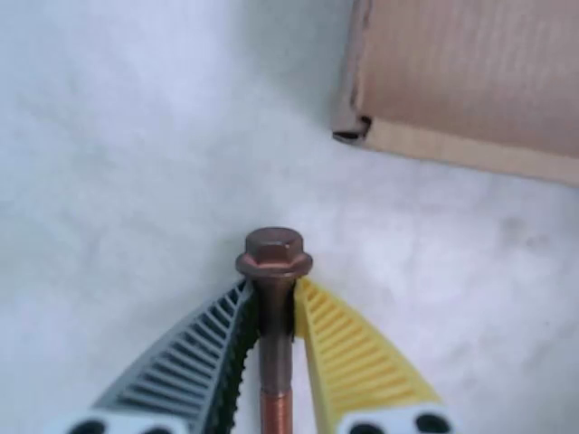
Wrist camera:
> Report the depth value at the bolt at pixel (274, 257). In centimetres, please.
11.2 cm.
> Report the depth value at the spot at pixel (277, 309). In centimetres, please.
11.5 cm.
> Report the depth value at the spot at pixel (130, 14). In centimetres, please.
11.4 cm.
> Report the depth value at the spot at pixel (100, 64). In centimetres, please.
11.6 cm.
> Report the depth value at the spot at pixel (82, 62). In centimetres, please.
11.5 cm.
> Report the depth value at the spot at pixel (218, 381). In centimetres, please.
8.3 cm.
